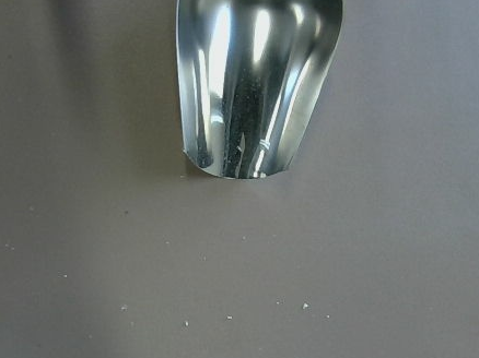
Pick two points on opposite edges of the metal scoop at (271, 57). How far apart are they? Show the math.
Actual size ≈ 9.6 cm
Endpoints: (178, 57), (330, 57)
Size in the image = 330 − 178 = 152 px
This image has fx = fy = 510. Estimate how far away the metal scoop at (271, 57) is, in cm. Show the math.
Distance = focal length × actual size ÷ size in the image = 510 × 9.6 ÷ 152 = 32.2 cm
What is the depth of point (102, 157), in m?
0.330
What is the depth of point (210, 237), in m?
0.339
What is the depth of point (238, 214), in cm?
34.0
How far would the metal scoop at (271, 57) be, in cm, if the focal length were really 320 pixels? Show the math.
Distance = focal length × actual size ÷ size in the image = 320 × 9.6 ÷ 152 = 20.2 cm
